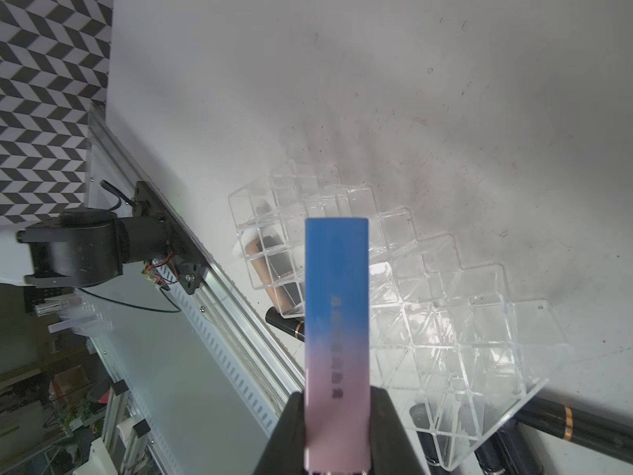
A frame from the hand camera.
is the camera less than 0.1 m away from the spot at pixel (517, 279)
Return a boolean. False
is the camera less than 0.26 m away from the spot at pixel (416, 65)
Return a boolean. True
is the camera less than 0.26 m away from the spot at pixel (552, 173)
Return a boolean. True
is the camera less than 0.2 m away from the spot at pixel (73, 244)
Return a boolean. False
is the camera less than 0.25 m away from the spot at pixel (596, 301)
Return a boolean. True
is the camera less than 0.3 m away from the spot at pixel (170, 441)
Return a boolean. False
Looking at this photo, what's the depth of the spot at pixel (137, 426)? 0.571 m.
